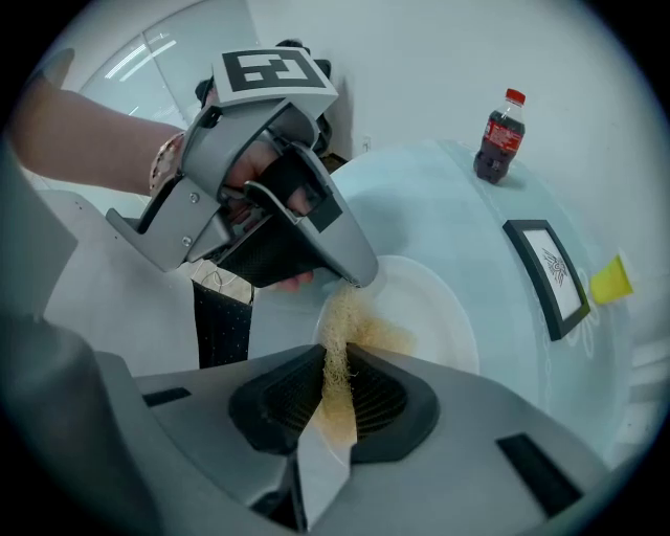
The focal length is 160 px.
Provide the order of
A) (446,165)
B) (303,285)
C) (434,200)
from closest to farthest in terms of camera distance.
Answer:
(303,285) → (434,200) → (446,165)

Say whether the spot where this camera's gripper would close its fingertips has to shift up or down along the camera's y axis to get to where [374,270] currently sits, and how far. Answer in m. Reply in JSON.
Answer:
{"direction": "up", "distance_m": 0.051}

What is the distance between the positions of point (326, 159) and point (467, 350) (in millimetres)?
2002

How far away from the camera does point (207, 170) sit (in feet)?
0.165

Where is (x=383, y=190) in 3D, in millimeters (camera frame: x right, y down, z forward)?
(67, -111, 206)

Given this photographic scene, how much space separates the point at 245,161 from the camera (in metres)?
0.071

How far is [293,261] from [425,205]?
17.8cm

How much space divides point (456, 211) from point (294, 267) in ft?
0.688

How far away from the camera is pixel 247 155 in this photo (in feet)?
0.230

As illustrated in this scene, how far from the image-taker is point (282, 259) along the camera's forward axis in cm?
12.0

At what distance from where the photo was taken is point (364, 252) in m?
0.111

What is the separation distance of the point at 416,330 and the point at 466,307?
2.26 inches

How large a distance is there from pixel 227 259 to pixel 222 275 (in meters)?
1.270

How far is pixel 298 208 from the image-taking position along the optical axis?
0.279ft

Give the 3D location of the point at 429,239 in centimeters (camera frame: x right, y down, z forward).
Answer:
(10.3, -3.2, 15.9)

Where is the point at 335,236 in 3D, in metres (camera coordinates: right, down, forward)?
(0.000, -0.020, 0.094)

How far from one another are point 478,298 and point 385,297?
0.095 metres

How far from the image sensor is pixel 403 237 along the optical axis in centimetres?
16.5

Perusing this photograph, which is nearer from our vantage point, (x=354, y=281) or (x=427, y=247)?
(x=354, y=281)

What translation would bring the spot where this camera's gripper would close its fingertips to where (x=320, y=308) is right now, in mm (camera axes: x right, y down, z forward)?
(-7, -17, 33)

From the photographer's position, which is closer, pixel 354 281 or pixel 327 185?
pixel 327 185

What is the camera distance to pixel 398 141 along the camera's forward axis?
2.668ft

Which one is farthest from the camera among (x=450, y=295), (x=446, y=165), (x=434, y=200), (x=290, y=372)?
(x=446, y=165)

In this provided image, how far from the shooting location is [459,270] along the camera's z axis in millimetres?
137

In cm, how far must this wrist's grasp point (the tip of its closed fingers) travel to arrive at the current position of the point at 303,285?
6.4

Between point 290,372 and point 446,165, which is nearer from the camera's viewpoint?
point 290,372

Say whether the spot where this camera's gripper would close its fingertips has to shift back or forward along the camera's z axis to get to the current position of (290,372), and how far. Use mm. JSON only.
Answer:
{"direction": "back", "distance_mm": 38}
